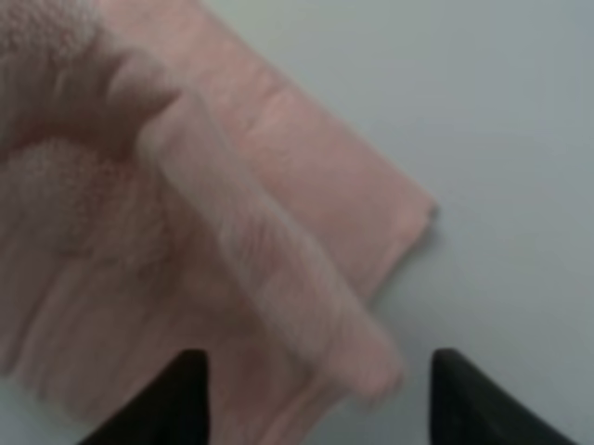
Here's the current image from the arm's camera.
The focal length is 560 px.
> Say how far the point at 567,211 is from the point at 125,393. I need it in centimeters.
19.3
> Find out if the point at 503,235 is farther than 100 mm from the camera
yes
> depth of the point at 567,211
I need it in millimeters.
246
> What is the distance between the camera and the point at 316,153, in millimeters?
215
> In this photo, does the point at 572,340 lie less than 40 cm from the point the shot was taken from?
yes
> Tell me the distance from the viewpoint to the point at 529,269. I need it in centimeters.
23.6
